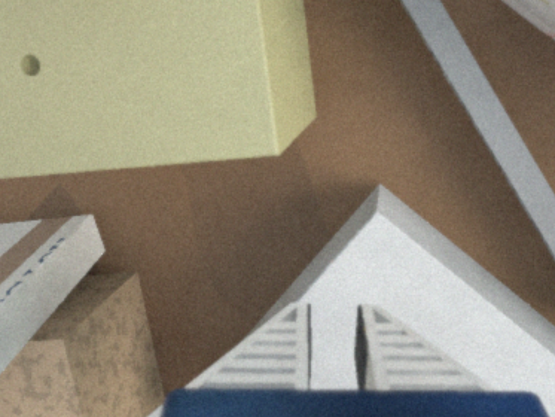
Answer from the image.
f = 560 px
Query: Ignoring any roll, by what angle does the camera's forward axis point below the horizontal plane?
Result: 69 deg.
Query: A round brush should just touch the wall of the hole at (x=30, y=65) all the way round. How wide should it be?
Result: 5 mm.
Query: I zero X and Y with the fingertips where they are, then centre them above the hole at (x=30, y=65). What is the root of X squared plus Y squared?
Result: 99 mm.
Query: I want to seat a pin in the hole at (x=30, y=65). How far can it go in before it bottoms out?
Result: 3 mm.
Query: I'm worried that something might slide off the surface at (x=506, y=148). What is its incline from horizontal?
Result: 0 deg.
